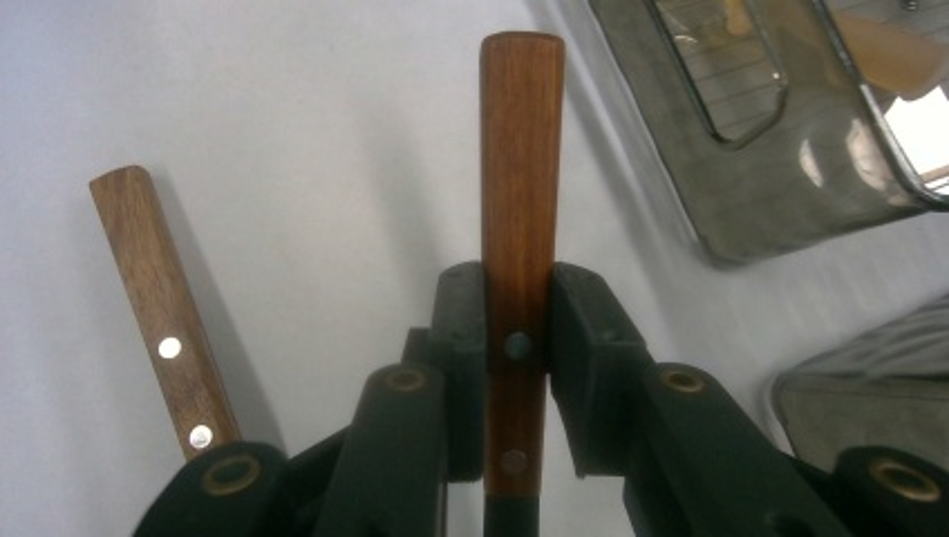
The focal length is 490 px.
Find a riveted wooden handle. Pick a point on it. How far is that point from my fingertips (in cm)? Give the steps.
Where the fingertips would meet: pixel (512, 305), depth ≈ 11.2 cm
Riveted wooden handle: pixel (522, 57), depth ≈ 7.9 cm
Ahead = object depth − fingertip depth = 7.9 − 11.2 = -3.3 cm
Right of the fingertips ≈ -0.1 cm
Down from the fingertips ≈ -4.3 cm
Straight-line distance = √(ahead² + right² + down²) = √((-3.3)² + (-0.1)² + (-4.3)²) = 5.4 cm
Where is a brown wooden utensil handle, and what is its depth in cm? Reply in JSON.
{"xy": [124, 189], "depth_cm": 14.8}
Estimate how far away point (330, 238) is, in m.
0.161
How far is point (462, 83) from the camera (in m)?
0.176
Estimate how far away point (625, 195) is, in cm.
17.3
